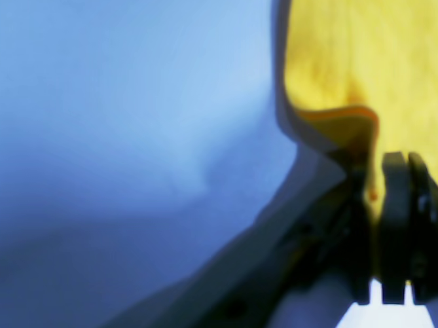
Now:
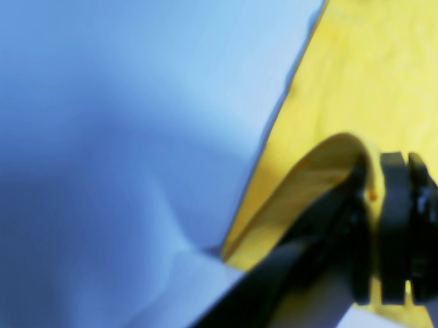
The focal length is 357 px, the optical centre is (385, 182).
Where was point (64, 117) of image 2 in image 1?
out of view
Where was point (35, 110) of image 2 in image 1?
out of view
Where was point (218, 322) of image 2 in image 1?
on the gripper
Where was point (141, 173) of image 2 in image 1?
out of view
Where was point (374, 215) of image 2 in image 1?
moved
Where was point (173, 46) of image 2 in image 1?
out of view
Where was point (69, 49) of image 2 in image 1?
out of view
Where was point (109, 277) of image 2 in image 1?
out of view
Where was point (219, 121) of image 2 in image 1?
out of view
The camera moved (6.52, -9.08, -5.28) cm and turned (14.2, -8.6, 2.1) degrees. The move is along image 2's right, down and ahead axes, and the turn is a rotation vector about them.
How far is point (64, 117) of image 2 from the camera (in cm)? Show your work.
Same point in image 1: out of view, so can't triangulate
Depth by eye: about 16.7 cm
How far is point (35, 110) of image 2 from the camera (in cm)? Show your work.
Same point in image 1: out of view, so can't triangulate
Depth by eye: about 16.2 cm
